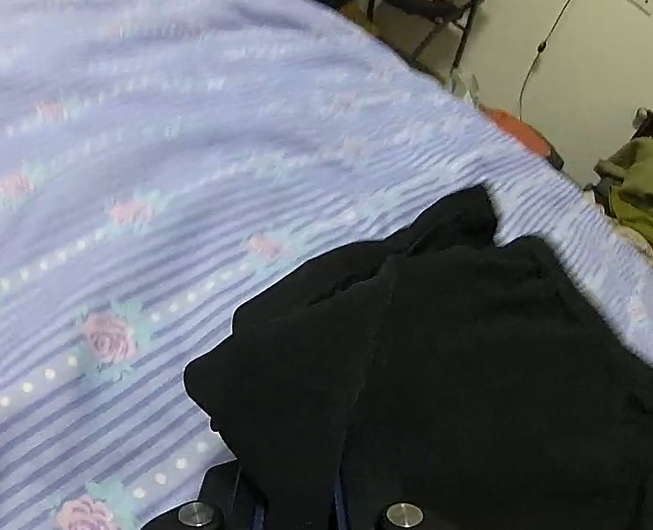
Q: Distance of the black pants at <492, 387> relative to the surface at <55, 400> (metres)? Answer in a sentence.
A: The direct distance between the surface at <55, 400> and the black pants at <492, 387> works out to 0.153 m.
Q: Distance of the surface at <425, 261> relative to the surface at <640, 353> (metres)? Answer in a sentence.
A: The direct distance between the surface at <640, 353> and the surface at <425, 261> works out to 0.210 m.
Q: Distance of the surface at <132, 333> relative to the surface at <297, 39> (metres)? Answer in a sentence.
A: The direct distance between the surface at <297, 39> and the surface at <132, 333> works out to 0.361 m.
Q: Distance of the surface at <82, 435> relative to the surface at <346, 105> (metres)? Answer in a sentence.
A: The direct distance between the surface at <346, 105> and the surface at <82, 435> works out to 0.290 m.
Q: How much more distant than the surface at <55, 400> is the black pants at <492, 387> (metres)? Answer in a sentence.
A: The additional distance from the camera to the black pants at <492, 387>, beyond the surface at <55, 400>, is 0.042 m.
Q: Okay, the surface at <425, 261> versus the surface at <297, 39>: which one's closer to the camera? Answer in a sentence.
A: Comparing the surface at <425, 261> with the surface at <297, 39>, the nearer to the camera is the surface at <425, 261>.
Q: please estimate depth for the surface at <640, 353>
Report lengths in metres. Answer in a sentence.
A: The surface at <640, 353> sits 0.278 m from the camera.
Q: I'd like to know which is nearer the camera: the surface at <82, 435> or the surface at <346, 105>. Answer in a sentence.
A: In the comparison between the surface at <82, 435> and the surface at <346, 105>, the closer to the camera is the surface at <82, 435>.
